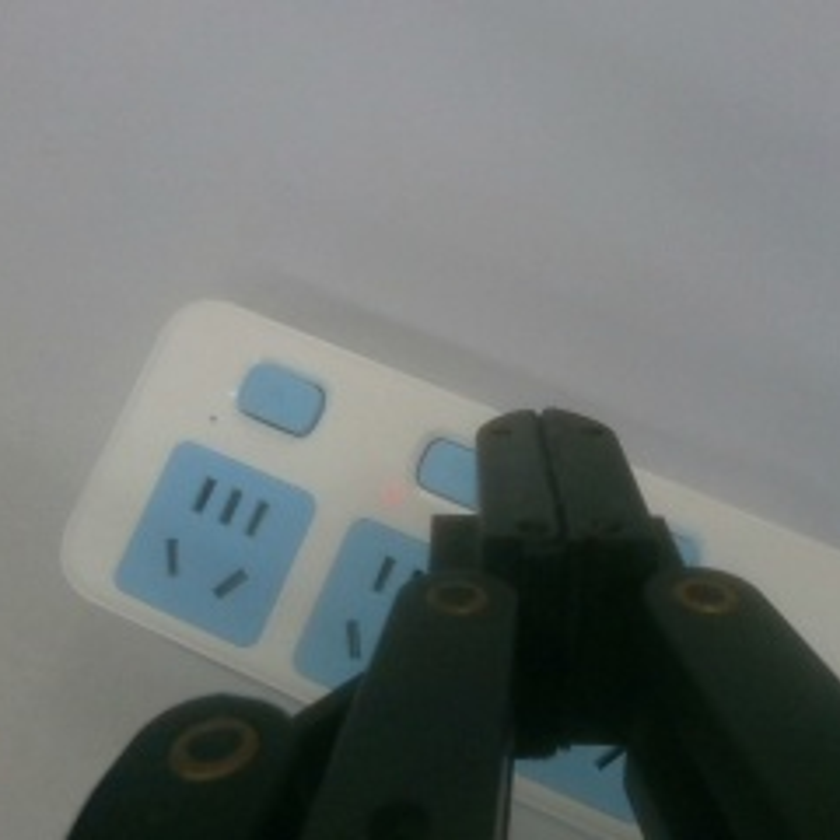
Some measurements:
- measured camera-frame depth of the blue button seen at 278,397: 16.2 cm
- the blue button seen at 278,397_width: 1.8 cm
